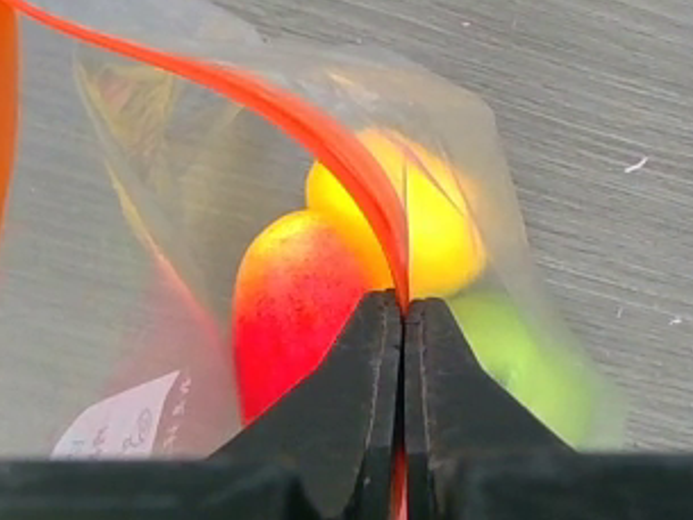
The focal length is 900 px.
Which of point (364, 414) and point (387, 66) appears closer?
point (364, 414)

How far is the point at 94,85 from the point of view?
39.6cm

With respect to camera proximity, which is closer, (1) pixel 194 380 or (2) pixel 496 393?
(2) pixel 496 393

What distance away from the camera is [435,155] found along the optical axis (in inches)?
15.22

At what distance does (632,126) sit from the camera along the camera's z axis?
1.321 feet

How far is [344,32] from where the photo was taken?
404mm

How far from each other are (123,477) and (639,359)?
38.1 cm

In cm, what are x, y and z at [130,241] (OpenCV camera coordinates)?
(-9.1, -0.8, 38.7)

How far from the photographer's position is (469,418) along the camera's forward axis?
0.09 meters

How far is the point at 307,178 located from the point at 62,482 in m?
0.35

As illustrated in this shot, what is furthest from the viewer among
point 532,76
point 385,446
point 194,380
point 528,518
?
point 532,76

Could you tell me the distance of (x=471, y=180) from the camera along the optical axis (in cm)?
39.3

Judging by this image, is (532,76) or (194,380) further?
(532,76)

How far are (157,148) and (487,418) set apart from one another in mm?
322

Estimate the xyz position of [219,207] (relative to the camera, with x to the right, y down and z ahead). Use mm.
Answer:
(-54, -23, 387)

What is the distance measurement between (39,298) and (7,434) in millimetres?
56

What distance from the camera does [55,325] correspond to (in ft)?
1.25

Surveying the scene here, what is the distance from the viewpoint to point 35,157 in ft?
1.28

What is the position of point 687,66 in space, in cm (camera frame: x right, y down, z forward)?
(16.2, -9.1, 40.7)

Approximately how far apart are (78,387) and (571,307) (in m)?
0.21

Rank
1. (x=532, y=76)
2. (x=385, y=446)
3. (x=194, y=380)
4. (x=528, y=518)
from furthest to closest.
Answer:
(x=532, y=76) → (x=194, y=380) → (x=385, y=446) → (x=528, y=518)

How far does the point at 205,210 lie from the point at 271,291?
0.11 m

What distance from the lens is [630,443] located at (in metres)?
0.38
